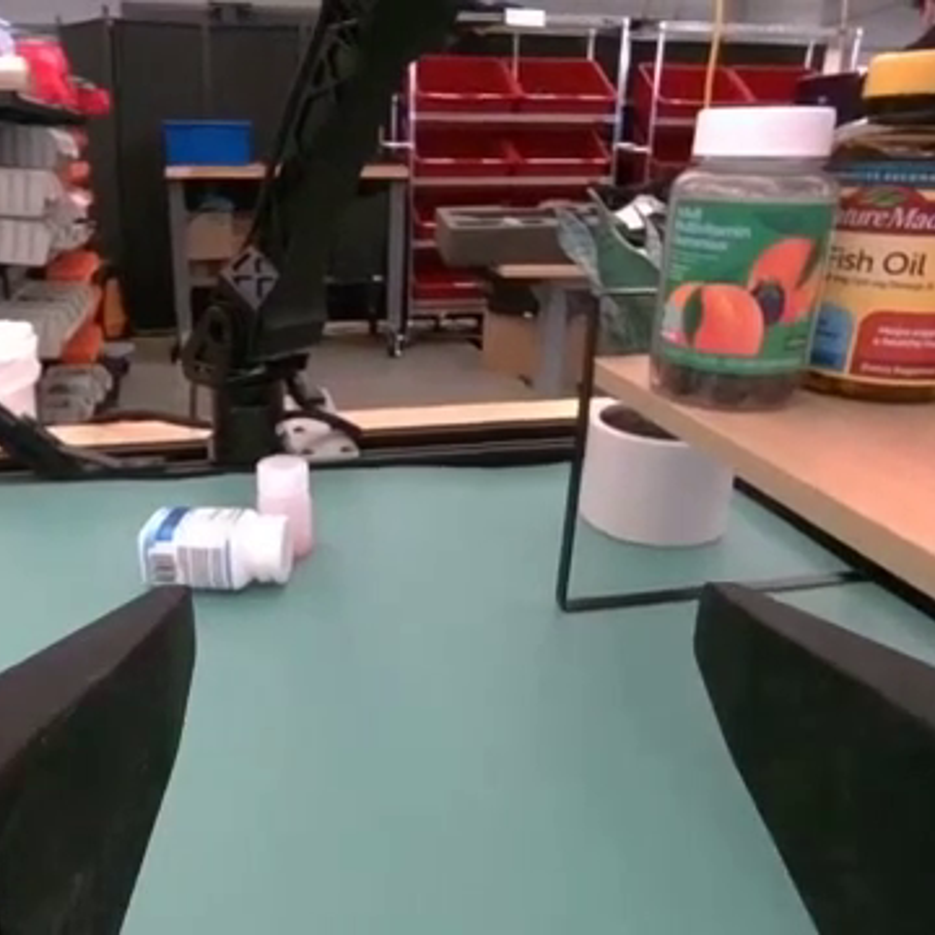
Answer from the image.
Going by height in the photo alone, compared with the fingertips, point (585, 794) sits lower.
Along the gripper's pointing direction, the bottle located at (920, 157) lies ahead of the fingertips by 24.4 cm.
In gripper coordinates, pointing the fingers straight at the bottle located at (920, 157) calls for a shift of 20.2 cm to the right and 5.6 cm up.
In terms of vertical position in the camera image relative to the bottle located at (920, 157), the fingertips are further down.
